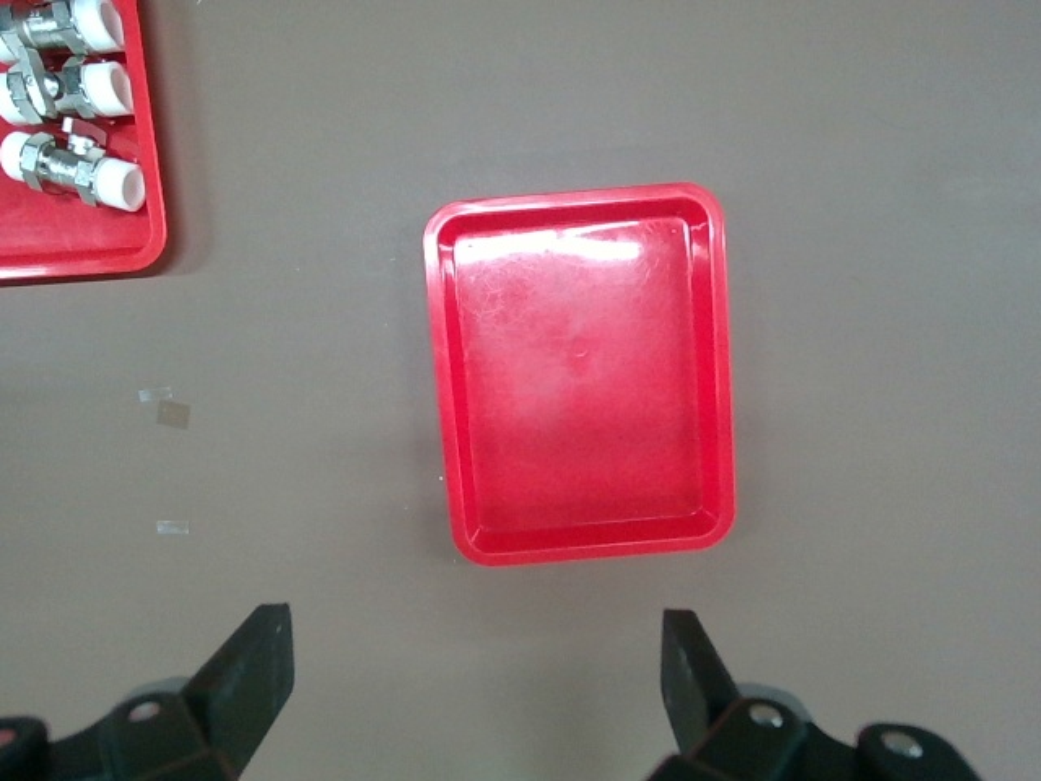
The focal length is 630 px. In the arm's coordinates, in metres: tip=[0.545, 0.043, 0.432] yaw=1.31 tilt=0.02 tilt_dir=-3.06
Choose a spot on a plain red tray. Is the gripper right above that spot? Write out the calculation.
Plain red tray: pixel (579, 301)
Where the gripper would land: (512, 412)
Offset right in the picture ~ 0.065 m
Offset up in the picture ~ 0.102 m
Picture right, in the arm's axes = (cos(yaw), sin(yaw)) = (cos(1.31), sin(1.31)) = (0.258, 0.966)
Picture up, in the arm's axes = (-sin(yaw), cos(yaw)) = (-0.966, 0.258)
Move = offset right * picture right + offset up * picture up = 0.065 * (0.258, 0.966) + 0.102 * (-0.966, 0.258) = (-0.082, 0.089) m
Goal = tip + move = (0.545, 0.043) + (-0.082, 0.089) = (0.463, 0.132) m
Distance to move = sqrt((-0.082)**2 + 0.089**2) = 0.121 m
Lined up (within 0.02 m)? 0.121 >= 0.02, so no
